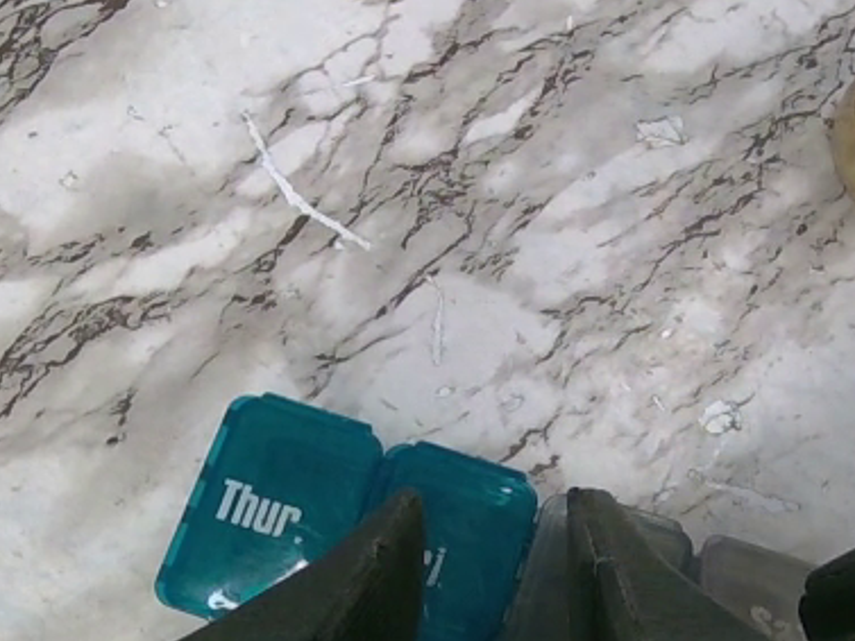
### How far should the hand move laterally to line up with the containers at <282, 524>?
Left by 1.4 inches

